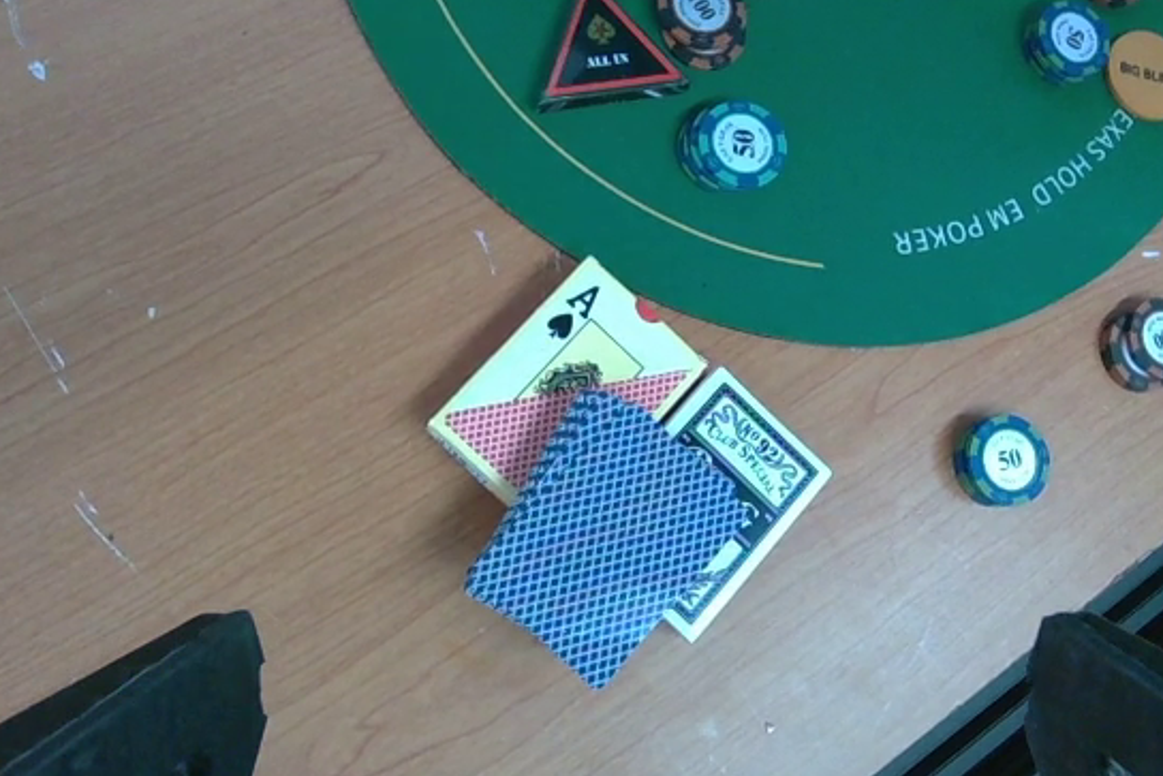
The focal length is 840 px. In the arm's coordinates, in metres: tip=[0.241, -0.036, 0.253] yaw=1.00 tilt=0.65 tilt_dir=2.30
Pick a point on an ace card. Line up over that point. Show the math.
Ace card: at (593, 334)
Going straight down, the gripper lands at: (530, 568)
Offset right in the picture ≈ 0.024 m
Offset up in the picture ≈ 0.089 m
Picture right, in the arm's axes = (cos(yaw), sin(yaw)) = (cos(1.00), sin(1.00)) = (0.540, 0.841)
Picture up, in the arm's axes = (-sin(yaw), cos(yaw)) = (-0.841, 0.540)
Move = offset right × picture right + offset up × picture up = 0.024 × (0.540, 0.841) + 0.089 × (-0.841, 0.540) = (-0.062, 0.068) m
New position = tip + move = (0.241, -0.036) + (-0.062, 0.068) = (0.179, 0.032) m
Distance to move = √((-0.062)² + 0.068²) = 0.092 m
Lined up to begin with (within 0.02 m)? 0.092 ≥ 0.02, so no
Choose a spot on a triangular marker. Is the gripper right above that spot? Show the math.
Triangular marker: at (608, 56)
Going straight down, the gripper lands at: (530, 568)
Offset right in the picture ≈ 0.031 m
Offset up in the picture ≈ 0.213 m
Picture right, in the arm's axes = (cos(yaw), sin(yaw)) = (cos(1.00), sin(1.00)) = (0.540, 0.841)
Picture up, in the arm's axes = (-sin(yaw), cos(yaw)) = (-0.841, 0.540)
Move = offset right × picture right + offset up × picture up = 0.031 × (0.540, 0.841) + 0.213 × (-0.841, 0.540) = (-0.162, 0.141) m
New position = tip + move = (0.241, -0.036) + (-0.162, 0.141) = (0.079, 0.105) m
Distance to move = √((-0.162)² + 0.141²) = 0.215 m
Lined up (within 0.02 m)? 0.215 ≥ 0.02, so no
